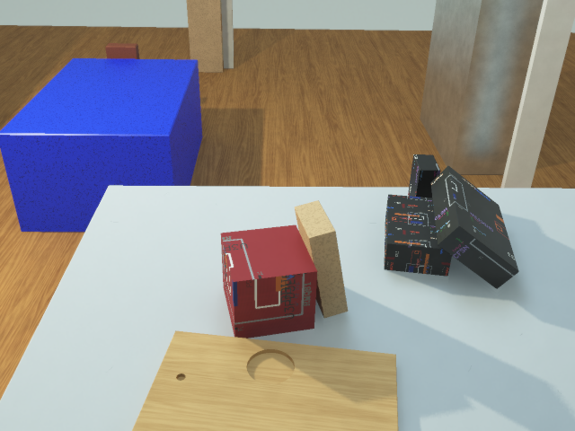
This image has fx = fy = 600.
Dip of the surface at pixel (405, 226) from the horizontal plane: 0°
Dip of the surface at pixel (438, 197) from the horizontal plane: 55°
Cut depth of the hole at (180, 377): 0.3 centimeters
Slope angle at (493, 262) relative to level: 90°
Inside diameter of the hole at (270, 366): 3.8 centimeters
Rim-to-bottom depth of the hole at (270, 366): 0.4 centimeters
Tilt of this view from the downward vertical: 59°
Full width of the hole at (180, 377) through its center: 0.7 centimeters
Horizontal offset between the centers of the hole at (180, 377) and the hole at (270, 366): 7.0 centimeters
